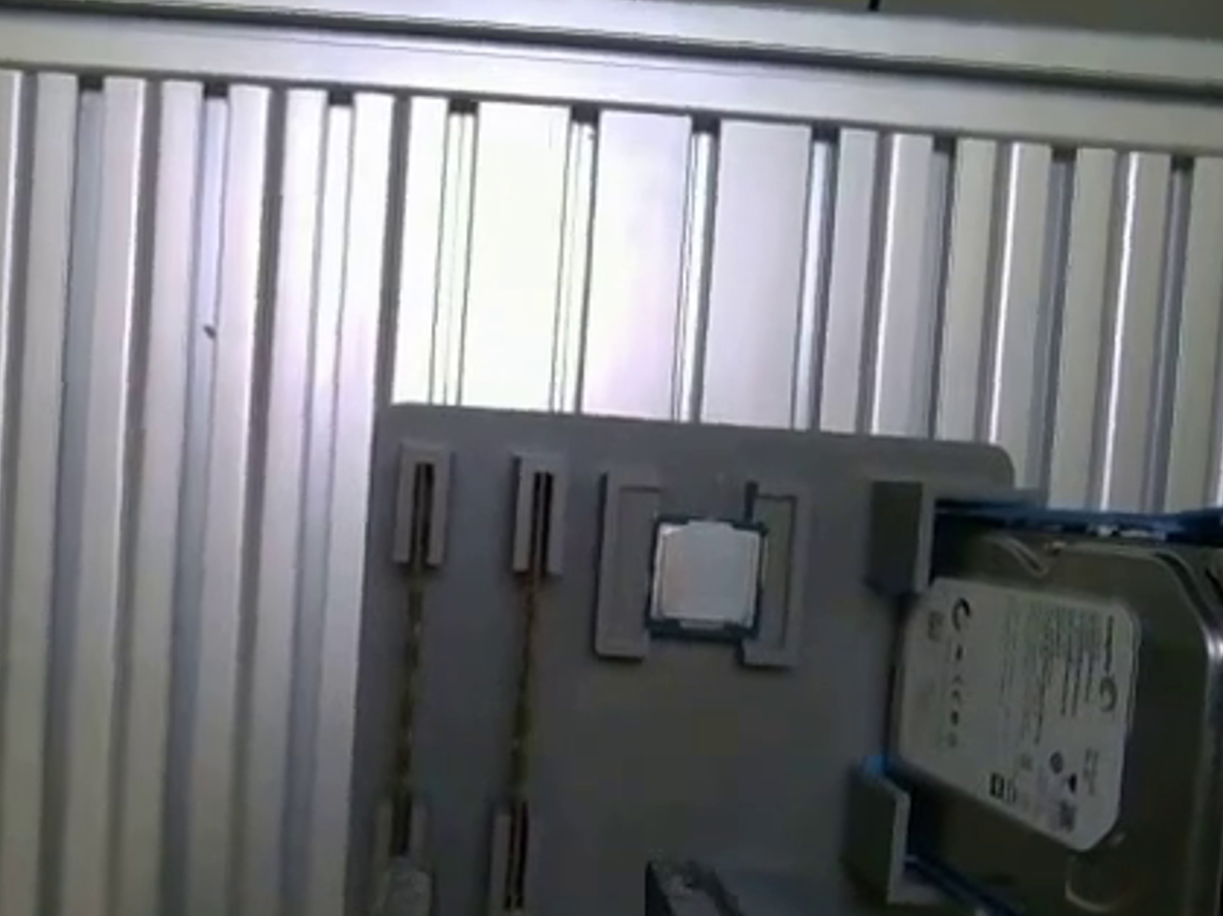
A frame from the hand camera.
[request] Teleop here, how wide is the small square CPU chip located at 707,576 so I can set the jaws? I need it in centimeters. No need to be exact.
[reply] 3
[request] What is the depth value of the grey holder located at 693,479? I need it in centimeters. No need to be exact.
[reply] 36
